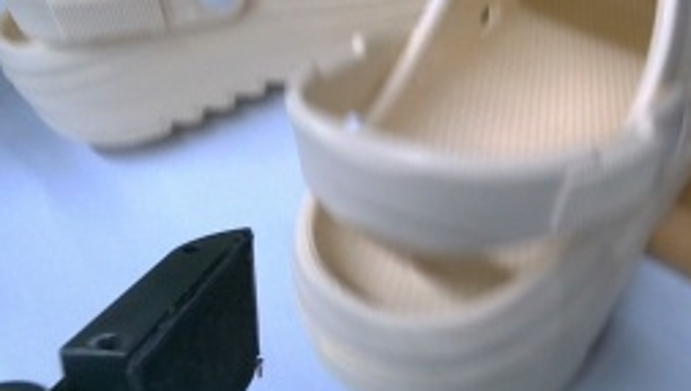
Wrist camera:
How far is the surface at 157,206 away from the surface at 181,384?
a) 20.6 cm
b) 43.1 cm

a) 20.6 cm

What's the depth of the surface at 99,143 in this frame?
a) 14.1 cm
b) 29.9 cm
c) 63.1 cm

b) 29.9 cm

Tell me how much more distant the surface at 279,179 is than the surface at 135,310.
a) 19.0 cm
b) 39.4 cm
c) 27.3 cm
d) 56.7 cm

a) 19.0 cm

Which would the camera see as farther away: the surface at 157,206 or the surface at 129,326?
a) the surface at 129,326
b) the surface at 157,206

b) the surface at 157,206

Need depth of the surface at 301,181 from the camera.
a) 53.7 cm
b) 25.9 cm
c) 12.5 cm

b) 25.9 cm

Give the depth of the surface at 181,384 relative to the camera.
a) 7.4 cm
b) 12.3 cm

a) 7.4 cm

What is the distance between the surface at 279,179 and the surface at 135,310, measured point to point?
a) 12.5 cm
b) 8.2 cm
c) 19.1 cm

c) 19.1 cm

